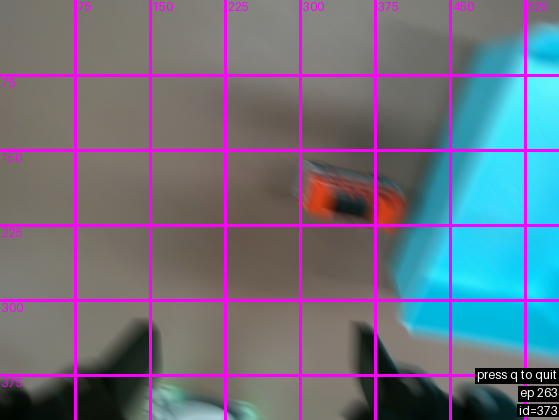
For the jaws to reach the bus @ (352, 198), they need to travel 92 mm to the right, 48 mm up and 219 mm forward.
